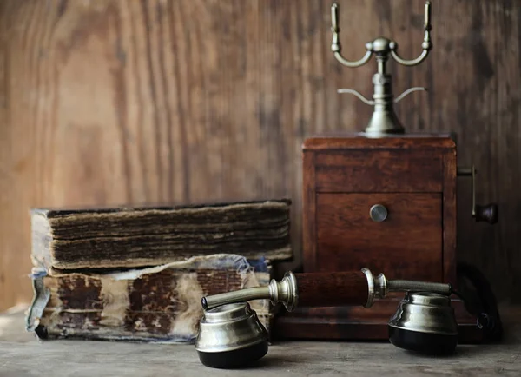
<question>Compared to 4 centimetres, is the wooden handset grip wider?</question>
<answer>No</answer>
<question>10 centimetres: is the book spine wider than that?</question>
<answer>No</answer>
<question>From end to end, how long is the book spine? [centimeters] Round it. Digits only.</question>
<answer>22</answer>
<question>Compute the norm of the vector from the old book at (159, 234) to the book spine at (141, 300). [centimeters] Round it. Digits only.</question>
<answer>6</answer>
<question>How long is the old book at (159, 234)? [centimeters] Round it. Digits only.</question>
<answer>24</answer>
